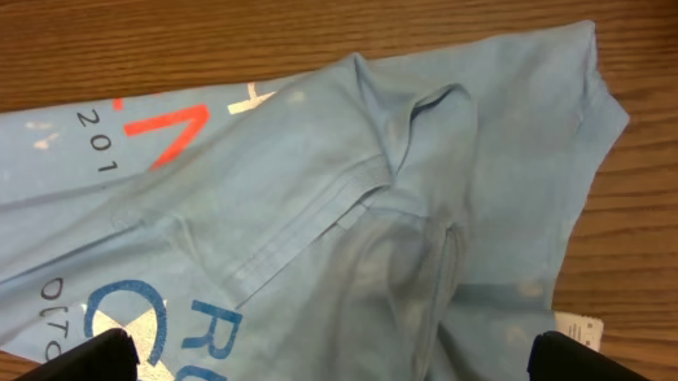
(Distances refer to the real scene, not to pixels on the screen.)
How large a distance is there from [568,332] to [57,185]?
0.310m

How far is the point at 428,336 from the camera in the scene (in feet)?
0.705

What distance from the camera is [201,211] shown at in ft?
0.811

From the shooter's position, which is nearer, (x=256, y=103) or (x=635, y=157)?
(x=635, y=157)

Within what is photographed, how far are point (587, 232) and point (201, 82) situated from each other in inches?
8.95

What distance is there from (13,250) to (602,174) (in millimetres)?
351

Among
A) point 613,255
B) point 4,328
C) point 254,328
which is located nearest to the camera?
point 613,255

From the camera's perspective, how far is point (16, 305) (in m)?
0.265

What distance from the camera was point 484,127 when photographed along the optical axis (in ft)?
0.724

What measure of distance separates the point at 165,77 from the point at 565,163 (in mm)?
232

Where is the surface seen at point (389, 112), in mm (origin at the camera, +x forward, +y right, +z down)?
(228, 27, -42)

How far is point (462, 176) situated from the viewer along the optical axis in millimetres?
221

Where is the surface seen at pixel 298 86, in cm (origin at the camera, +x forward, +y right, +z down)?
(24.0, -2.3, -5.9)

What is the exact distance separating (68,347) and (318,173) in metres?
0.194

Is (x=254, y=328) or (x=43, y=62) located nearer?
(x=254, y=328)

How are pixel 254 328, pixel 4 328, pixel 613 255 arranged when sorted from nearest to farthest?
pixel 613 255
pixel 254 328
pixel 4 328

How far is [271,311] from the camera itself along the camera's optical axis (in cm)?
23.5

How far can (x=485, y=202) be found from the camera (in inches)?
8.58

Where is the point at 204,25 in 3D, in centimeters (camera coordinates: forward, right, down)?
(25.5, -8.2, -10.0)

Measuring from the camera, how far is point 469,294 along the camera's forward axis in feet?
0.709

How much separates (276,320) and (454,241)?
0.350 feet

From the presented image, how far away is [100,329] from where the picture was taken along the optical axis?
25.5cm

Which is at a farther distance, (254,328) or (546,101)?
(254,328)
